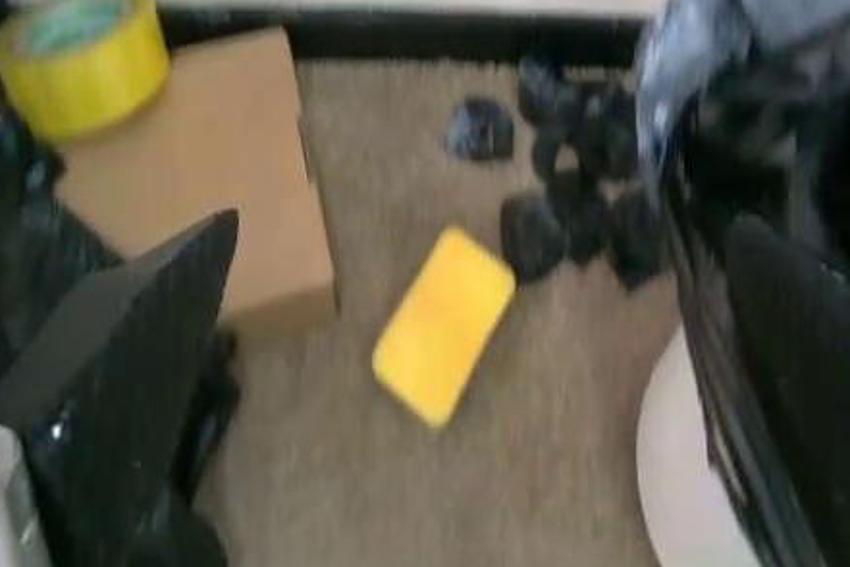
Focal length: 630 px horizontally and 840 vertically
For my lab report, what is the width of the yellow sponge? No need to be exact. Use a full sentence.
From the image, the width of the yellow sponge is estimated at 7 cm.
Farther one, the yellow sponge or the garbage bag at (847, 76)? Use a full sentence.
Given the yellow sponge and the garbage bag at (847, 76), the farther one from the lens is the yellow sponge.
